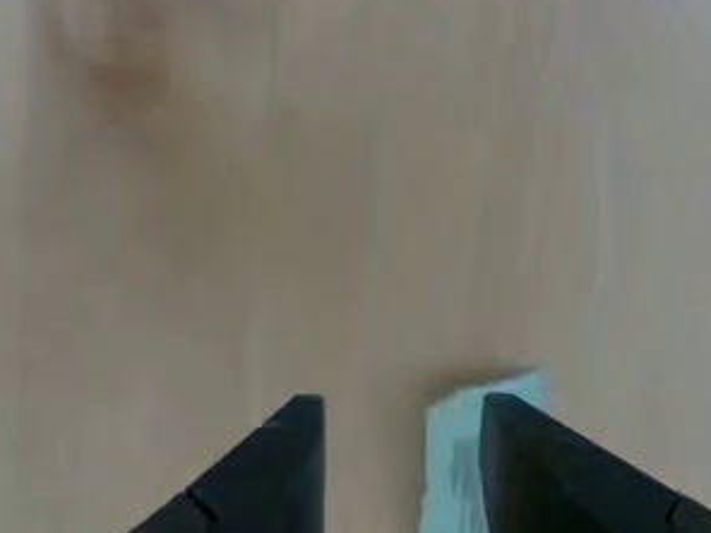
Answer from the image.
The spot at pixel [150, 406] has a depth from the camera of 16.9 cm.
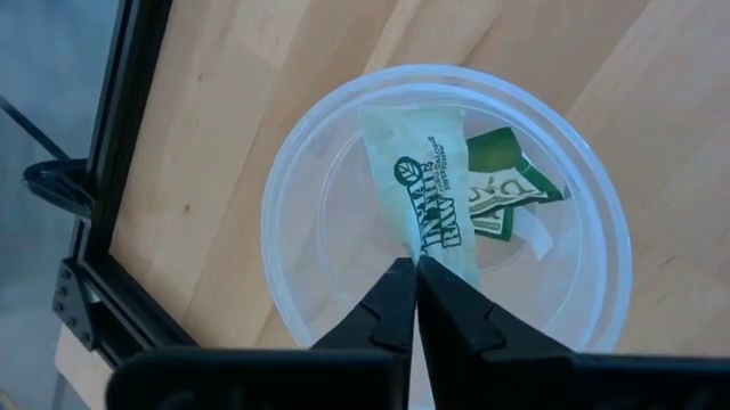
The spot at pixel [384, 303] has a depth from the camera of 7.4 cm.
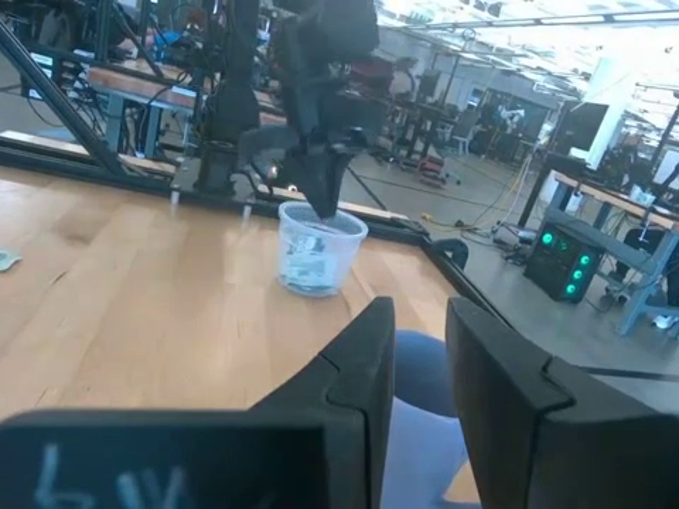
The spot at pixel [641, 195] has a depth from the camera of 307.5 cm.
